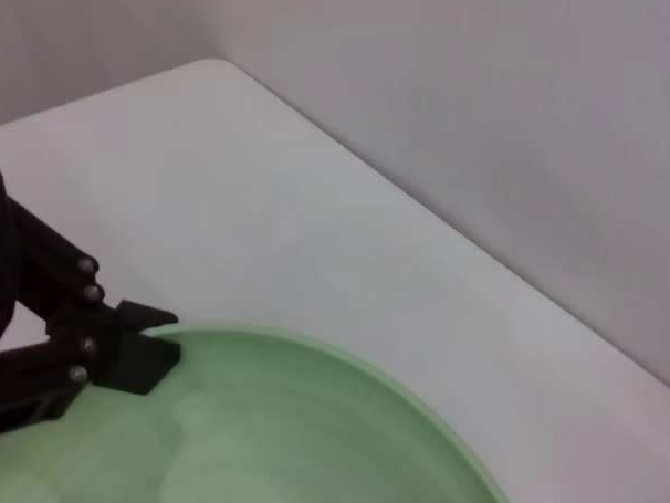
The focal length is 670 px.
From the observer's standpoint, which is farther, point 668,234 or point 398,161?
point 398,161

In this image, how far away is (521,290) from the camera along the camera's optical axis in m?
0.456

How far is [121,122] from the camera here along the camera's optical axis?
60.1 centimetres

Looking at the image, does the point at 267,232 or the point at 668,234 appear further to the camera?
the point at 267,232

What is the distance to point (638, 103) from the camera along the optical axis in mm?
339

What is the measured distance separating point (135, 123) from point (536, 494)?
449mm

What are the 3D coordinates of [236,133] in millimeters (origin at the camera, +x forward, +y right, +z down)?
(600, -88, -106)

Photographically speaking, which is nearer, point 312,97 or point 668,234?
point 668,234

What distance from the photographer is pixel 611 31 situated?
330 mm

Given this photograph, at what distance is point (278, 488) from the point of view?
0.294 meters

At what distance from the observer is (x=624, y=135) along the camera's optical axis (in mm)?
356

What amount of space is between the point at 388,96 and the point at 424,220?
0.320ft

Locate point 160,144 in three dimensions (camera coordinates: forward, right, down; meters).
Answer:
(0.583, -0.150, -0.092)

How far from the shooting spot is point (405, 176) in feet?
1.756

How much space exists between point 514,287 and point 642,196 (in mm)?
118

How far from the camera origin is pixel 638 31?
1.046 feet

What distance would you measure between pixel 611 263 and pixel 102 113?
0.447 meters

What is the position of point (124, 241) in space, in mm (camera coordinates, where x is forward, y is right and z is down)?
(486, -151, -7)

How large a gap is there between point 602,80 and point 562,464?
0.206 m

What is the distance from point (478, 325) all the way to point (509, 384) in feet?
0.155

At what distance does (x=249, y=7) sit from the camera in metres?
0.592
